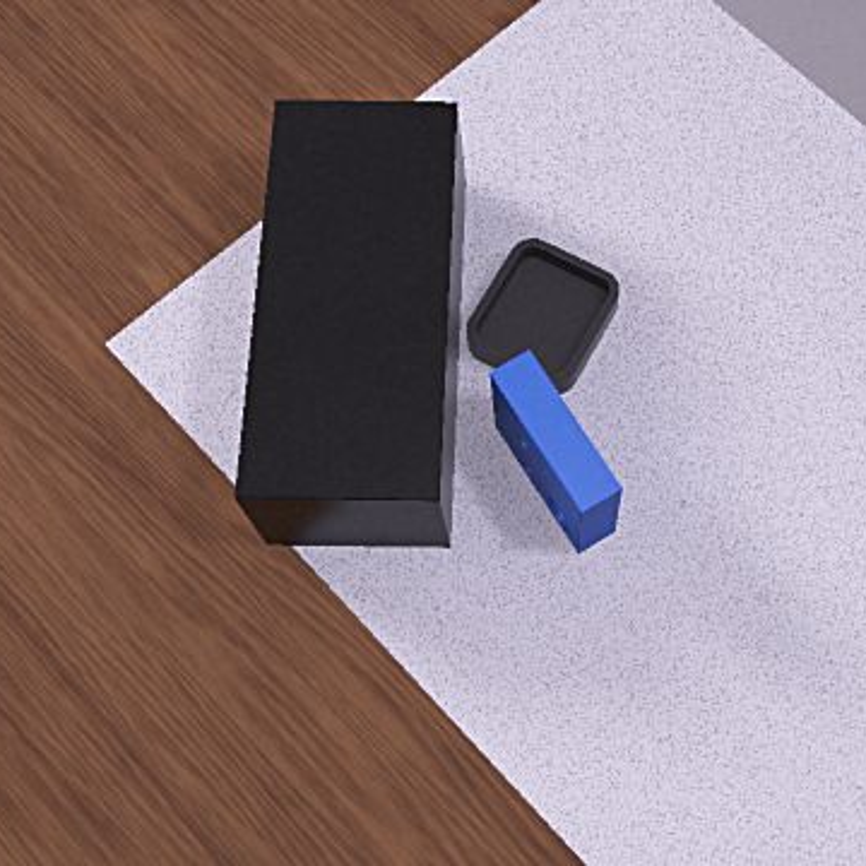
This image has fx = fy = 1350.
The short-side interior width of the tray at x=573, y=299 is 6 cm.
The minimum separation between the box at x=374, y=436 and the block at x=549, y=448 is 2 cm.
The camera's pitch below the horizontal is 69 degrees.
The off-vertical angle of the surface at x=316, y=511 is 0 degrees.
